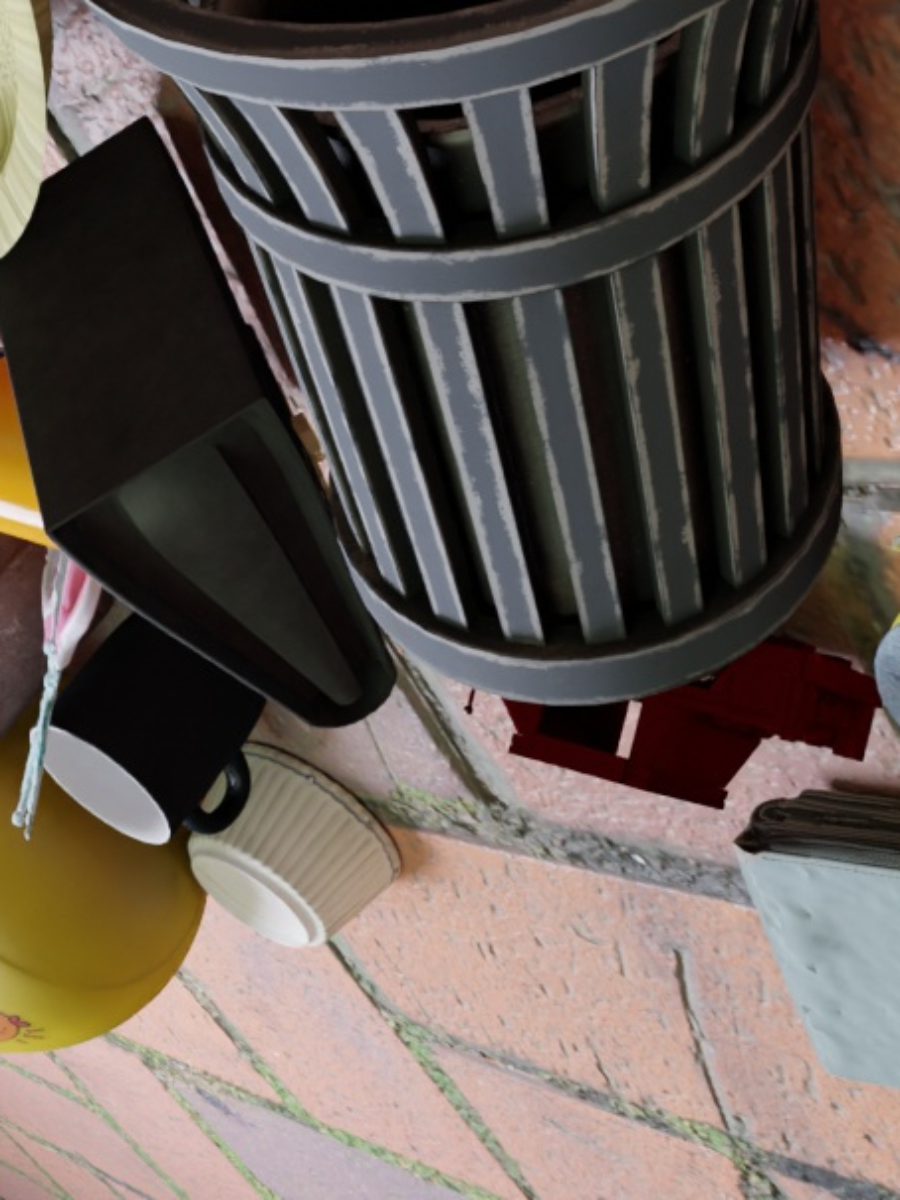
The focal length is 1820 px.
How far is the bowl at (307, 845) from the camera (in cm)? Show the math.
Edges: (239, 756), (401, 864)
True size ≈ 10.5 cm
Size in pixels = sqrt((401 - 239)^2 + (864 - 756)^2) = 195 px
Distance = focal length * true size / size in pixels = 1820 * 10.5 / 195 = 98.0 cm
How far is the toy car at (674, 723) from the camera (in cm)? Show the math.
Edges: (527, 758), (872, 676)
True size ≈ 12.3 cm
Size in pixels = sqrt((872 - 527)^2 + (758 - 676)^2) = 355 px
Distance = focal length * true size / size in pixels = 1820 * 12.3 / 355 = 63.1 cm
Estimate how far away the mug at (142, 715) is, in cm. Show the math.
Edges: (201, 655), (91, 815)
True size ≈ 9.5 cm
Size in pixels = sqrt((201 - 91)^2 + (815 - 655)^2) = 194 px
Distance = focal length * true size / size in pixels = 1820 * 9.5 / 194 = 89.1 cm
